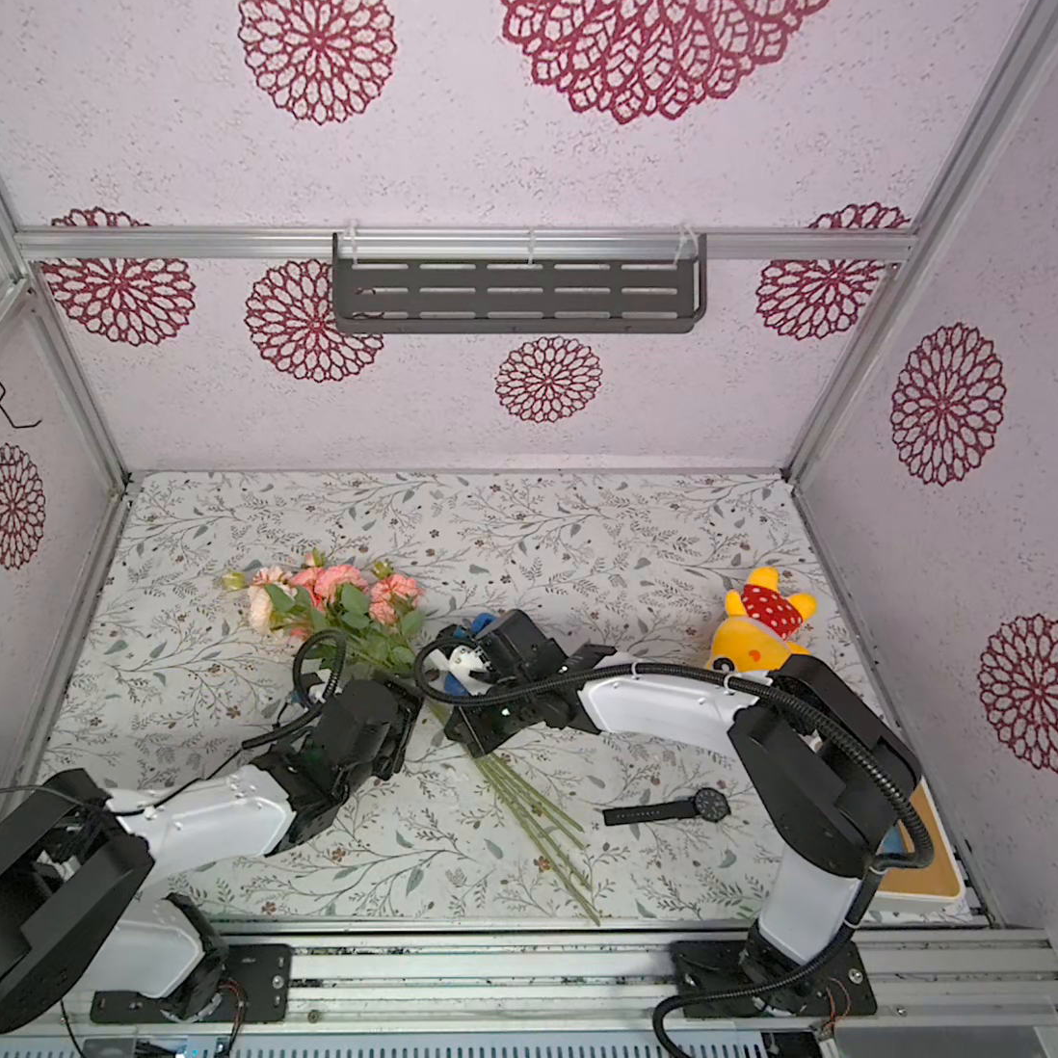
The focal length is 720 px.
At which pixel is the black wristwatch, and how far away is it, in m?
(714, 805), 0.871 m
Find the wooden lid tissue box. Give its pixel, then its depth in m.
(937, 886), 0.765 m
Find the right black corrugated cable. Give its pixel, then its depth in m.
(750, 679), 0.543 m
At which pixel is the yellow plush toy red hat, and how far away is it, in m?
(762, 625), 0.964 m
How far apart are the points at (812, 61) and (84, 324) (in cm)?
99.3
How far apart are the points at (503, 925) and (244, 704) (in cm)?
42.4
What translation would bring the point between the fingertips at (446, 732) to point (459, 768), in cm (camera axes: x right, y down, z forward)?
1.6, 4.6, 0.2
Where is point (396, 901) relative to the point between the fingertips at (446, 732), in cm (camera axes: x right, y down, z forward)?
-5.9, 16.4, -10.0
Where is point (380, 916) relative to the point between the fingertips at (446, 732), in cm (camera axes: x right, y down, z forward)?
-7.7, 17.6, -10.9
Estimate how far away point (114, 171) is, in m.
0.886
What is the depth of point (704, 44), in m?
0.792
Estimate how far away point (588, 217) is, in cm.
94.3
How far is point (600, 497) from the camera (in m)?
1.211
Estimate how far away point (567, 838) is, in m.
0.834
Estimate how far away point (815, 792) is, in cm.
47.9
